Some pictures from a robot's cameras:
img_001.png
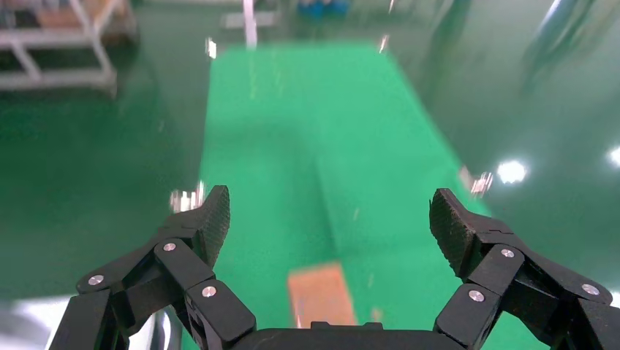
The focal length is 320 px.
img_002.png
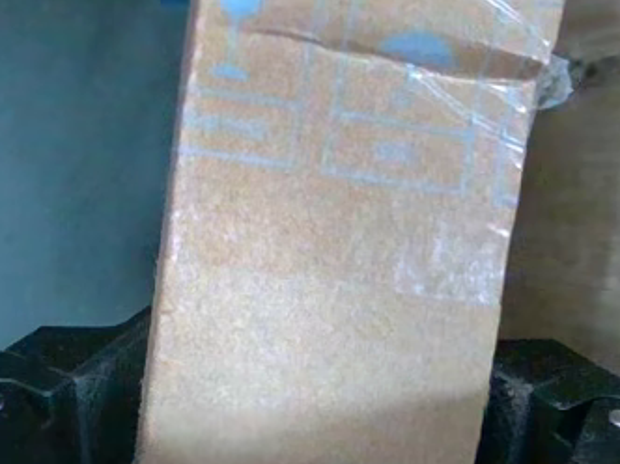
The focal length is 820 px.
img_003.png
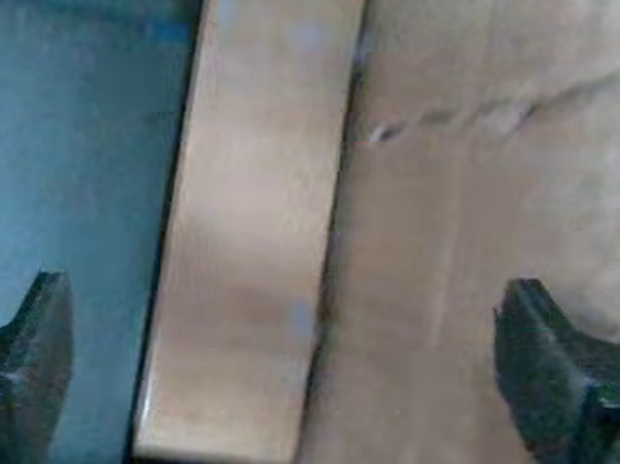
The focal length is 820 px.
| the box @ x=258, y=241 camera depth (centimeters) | 25.3 |
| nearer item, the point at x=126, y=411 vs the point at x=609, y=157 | point at x=609, y=157 |
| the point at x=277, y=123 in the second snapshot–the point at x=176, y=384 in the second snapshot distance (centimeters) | 4.0 |
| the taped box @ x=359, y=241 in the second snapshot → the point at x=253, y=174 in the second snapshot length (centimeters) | 1.8 |
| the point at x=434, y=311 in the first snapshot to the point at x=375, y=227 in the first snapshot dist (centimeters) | 18.9 |
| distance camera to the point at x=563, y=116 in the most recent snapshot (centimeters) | 16.7 |
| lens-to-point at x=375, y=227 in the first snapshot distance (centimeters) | 65.6 |
